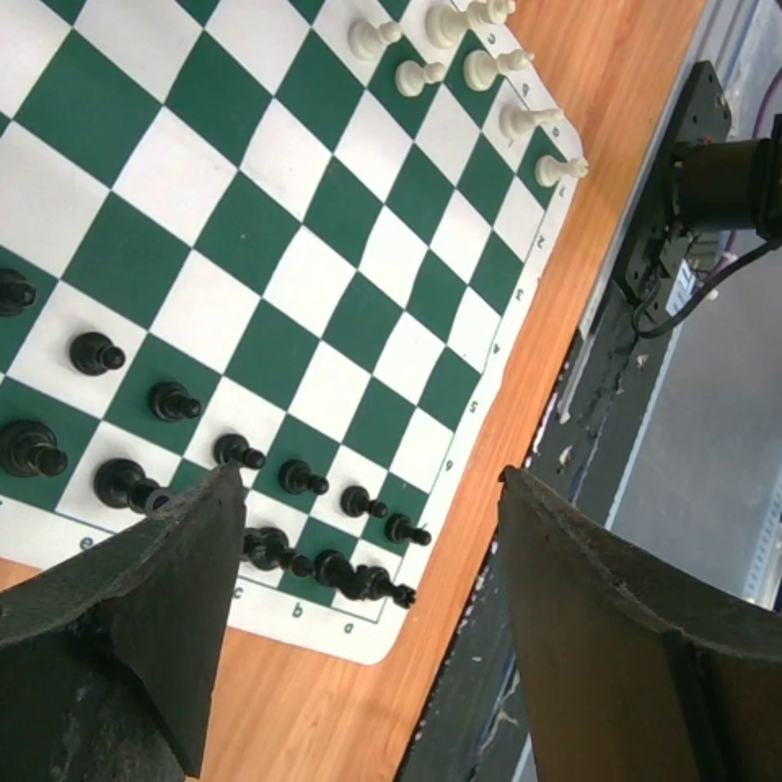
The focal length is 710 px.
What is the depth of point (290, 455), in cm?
32.0
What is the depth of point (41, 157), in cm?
23.2
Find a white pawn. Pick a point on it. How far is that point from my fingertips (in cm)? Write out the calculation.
Where the fingertips would meet: pixel (370, 481), depth ≈ 14.9 cm
White pawn: pixel (487, 65), depth ≈ 36.3 cm
Ahead = object depth - fingertip depth = 36.3 - 14.9 = 21.4 cm
Right of the fingertips ≈ 5.9 cm
Down from the fingertips ≈ -18.9 cm
Straight-line distance = √(ahead² + right² + down²) = √(21.4² + 5.9² + (-18.9)²) = 29.2 cm
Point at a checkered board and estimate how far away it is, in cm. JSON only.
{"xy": [256, 215], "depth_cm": 29.1}
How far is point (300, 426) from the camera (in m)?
0.321
